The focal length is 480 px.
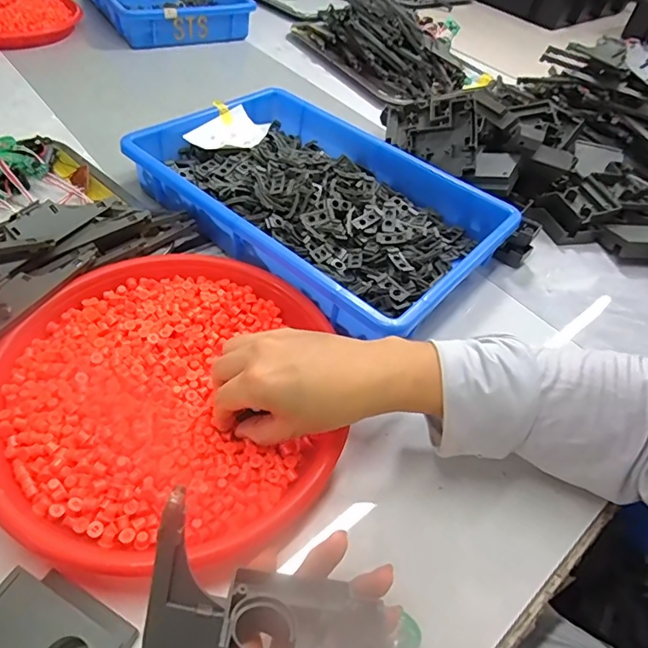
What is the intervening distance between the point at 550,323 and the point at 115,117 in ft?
2.009

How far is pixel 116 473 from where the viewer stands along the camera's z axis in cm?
31.3

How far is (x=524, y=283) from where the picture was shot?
53.0 cm

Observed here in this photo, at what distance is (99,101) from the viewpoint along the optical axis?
661 millimetres

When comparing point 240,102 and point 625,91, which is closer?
point 240,102

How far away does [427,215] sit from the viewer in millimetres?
542

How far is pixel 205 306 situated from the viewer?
41.4 cm

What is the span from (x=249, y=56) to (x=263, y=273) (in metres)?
0.624

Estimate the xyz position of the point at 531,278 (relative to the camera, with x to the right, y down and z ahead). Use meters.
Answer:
(0.229, -0.051, 0.538)

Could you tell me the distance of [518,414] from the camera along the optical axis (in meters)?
0.307

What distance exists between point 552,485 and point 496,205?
28.4 cm

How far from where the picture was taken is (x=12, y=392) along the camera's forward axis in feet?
1.091

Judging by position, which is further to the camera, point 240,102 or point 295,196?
point 240,102

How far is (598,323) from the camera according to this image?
50.6 centimetres

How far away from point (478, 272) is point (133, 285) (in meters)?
0.354

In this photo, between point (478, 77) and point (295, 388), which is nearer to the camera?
point (295, 388)

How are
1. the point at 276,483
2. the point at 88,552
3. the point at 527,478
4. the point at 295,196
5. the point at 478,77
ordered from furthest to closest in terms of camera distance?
the point at 478,77 > the point at 295,196 > the point at 527,478 > the point at 276,483 > the point at 88,552

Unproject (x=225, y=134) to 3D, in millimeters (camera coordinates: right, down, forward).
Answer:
(-121, -231, 568)

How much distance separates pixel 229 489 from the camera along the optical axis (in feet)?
1.063

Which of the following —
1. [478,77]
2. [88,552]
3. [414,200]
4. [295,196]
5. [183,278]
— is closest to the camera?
[88,552]

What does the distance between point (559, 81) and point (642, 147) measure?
169 millimetres

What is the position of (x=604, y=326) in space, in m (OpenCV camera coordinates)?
(0.288, 0.002, 0.505)

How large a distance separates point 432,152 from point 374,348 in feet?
1.162
